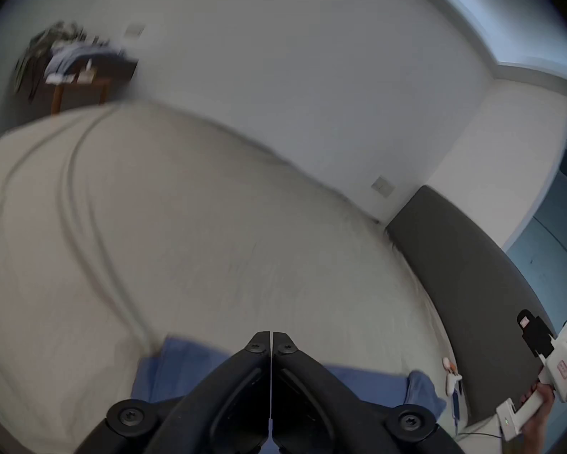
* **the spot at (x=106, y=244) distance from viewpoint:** 244 millimeters
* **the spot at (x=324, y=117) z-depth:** 1161 millimeters
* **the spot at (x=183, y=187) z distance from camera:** 481 millimeters
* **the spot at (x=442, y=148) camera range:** 1198 millimeters
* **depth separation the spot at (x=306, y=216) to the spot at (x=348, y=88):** 298 millimeters
